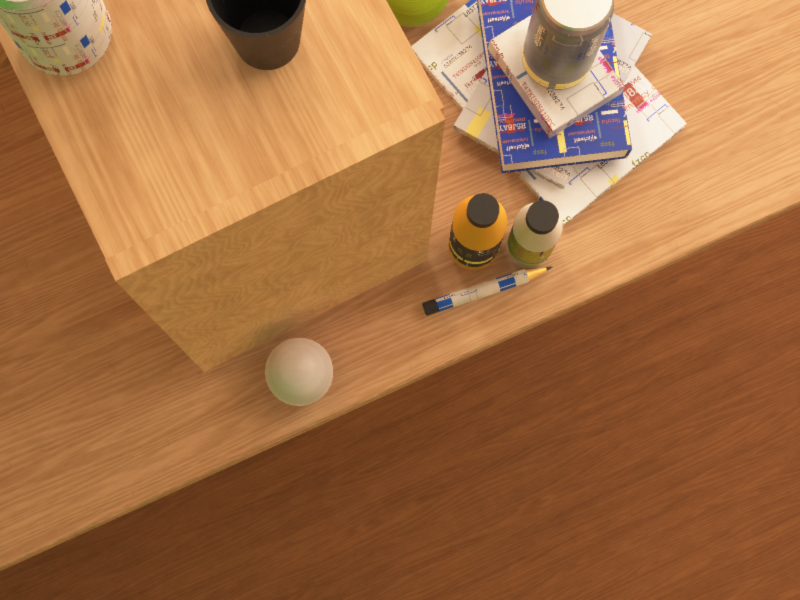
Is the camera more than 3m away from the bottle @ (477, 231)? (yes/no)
no

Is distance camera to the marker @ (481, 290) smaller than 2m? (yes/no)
yes

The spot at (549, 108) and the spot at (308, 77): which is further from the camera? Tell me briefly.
Farther: the spot at (549, 108)

